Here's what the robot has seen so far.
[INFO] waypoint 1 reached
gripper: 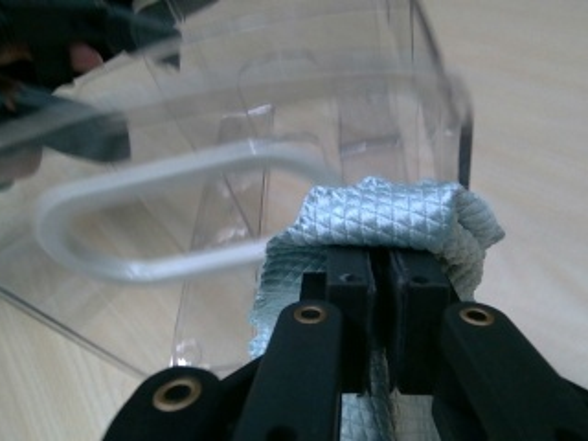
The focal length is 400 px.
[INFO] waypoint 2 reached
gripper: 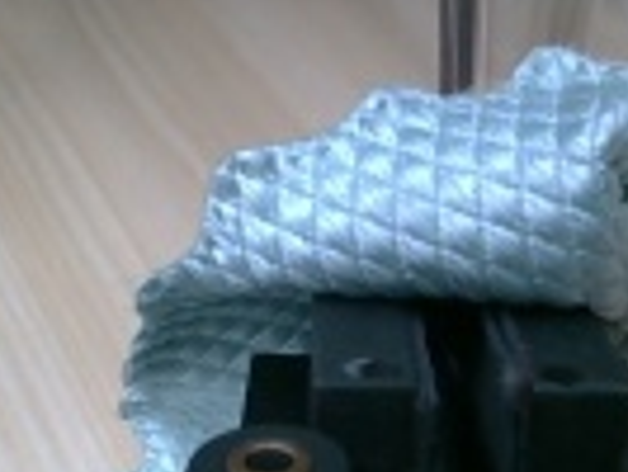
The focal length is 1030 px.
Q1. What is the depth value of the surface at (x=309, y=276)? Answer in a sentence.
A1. It's roughly 9.3 centimeters from the lens.

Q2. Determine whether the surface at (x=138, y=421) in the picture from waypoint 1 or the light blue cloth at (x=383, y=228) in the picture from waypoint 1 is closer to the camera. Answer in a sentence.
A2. It looks like the surface at (x=138, y=421) in the picture from waypoint 1 is nearer.

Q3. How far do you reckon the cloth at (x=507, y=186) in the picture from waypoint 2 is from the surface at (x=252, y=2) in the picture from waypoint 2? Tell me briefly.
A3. approx 18.3 centimeters

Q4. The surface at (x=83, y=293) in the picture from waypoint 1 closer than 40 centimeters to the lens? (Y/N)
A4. Y

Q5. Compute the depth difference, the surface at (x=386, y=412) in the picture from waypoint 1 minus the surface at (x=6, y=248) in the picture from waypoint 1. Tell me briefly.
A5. Around -23.8 centimeters, I think.

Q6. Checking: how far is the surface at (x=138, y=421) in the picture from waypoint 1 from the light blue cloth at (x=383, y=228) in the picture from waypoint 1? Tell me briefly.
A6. ~5.6 centimeters

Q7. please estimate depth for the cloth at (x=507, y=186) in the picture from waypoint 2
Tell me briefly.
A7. Roughly 8.7 centimeters from the viewpoint.

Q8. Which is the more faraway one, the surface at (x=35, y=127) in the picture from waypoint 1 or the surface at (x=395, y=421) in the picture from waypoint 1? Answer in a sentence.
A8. The surface at (x=35, y=127) in the picture from waypoint 1, it's more distant.

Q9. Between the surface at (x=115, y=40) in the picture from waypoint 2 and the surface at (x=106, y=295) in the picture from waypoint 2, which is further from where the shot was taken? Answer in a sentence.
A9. It's the surface at (x=115, y=40) in the picture from waypoint 2.

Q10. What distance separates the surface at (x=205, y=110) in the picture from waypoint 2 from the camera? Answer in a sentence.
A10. It's roughly 23.9 centimeters from the lens.

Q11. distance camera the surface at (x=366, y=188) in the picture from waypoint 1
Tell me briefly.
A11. 9.1 centimeters.

